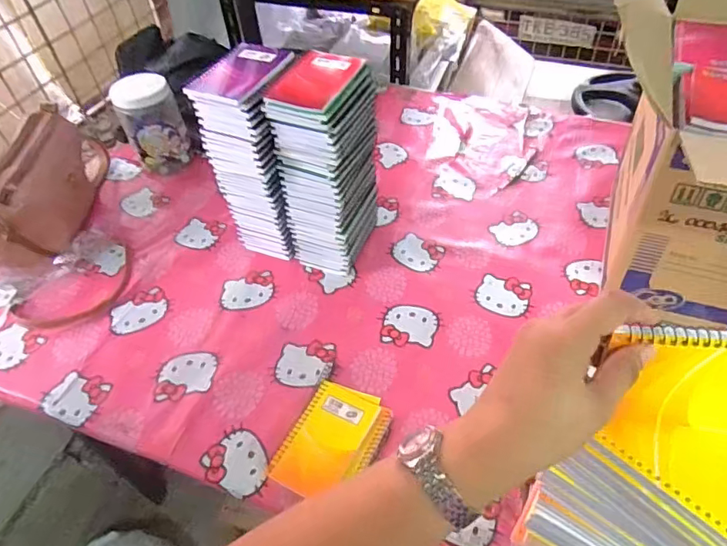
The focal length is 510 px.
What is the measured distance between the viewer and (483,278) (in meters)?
0.774

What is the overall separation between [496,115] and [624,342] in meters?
0.840

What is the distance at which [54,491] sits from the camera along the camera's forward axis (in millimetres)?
1072

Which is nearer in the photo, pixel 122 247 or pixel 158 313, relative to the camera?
pixel 158 313

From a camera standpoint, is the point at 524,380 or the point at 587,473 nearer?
the point at 524,380

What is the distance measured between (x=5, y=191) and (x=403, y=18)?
0.800 meters

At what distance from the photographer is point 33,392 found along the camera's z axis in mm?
697

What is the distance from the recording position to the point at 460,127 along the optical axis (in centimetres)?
103.0

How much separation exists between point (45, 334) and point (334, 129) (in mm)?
515

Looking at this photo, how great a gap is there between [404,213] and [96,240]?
50.2cm

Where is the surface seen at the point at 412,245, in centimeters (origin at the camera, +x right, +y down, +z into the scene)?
(8.1, -4.5, 82.6)

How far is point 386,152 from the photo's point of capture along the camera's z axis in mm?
989

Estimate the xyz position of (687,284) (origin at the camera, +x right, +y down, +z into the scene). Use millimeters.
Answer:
(417, 14, 629)

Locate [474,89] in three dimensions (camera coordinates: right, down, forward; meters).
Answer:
(0.353, -0.578, 1.588)

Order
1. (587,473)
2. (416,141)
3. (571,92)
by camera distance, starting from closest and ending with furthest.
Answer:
(587,473)
(416,141)
(571,92)

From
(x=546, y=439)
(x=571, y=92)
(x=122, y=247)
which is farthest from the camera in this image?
(x=571, y=92)

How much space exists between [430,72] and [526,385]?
1.153 metres

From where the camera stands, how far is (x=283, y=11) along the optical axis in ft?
5.061

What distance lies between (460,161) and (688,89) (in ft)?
1.418

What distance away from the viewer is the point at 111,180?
101.3 cm

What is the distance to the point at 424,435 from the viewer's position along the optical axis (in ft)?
0.988

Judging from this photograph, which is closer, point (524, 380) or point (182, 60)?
point (524, 380)

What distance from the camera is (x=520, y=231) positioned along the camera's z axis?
0.827m
